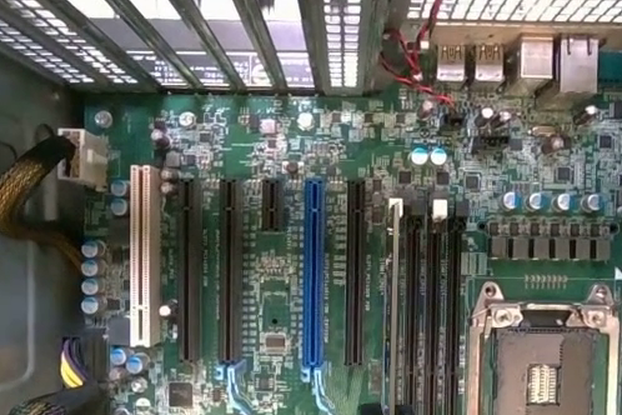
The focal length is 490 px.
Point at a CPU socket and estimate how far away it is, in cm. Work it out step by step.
Pixel: (547, 371)
Edge pixels: (466, 373), (617, 377)
Apparent size = sqrt((617 - 466)^2 + (377 - 373)^2) = 151 px
Actual size: about 7.7 cm
Depth = focal length * actual size / apparent size = 490 * 7.7 / 151 = 25.0 cm
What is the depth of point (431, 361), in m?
0.246
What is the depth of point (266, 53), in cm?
19.8
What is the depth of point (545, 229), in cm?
24.5
